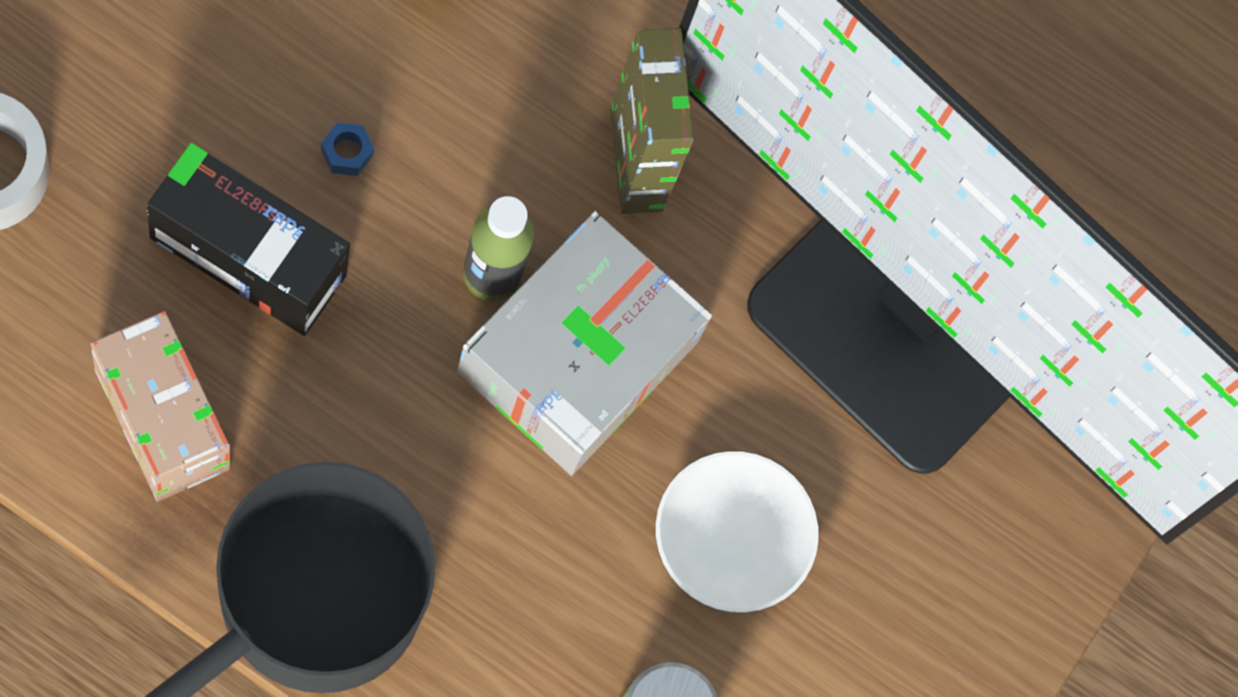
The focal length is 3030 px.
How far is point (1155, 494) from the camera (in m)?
2.410
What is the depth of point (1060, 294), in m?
2.272
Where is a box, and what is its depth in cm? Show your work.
Pixel: (161, 406)
Opposite edges: (125, 328), (197, 483)
Span in the image = sqrt((197 - 125)**2 + (483 - 328)**2) = 171 px
Real span ~ 13.8 cm
Depth = focal length * real span / span in the image = 3030 * 13.8 / 171 = 244.5 cm
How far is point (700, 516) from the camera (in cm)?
250.4
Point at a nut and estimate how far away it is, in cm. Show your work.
Pixel: (353, 135)
Opposite edges: (321, 146), (373, 152)
Span in the image = sqrt((373 - 321)**2 + (152 - 146)**2) = 52 px
Real span ~ 4.4 cm
Depth = focal length * real span / span in the image = 3030 * 4.4 / 52 = 256.4 cm
